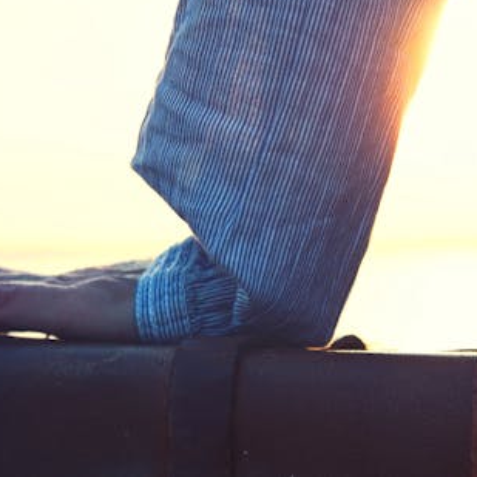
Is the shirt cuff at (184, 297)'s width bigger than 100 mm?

no

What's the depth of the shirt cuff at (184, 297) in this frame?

89.2 cm

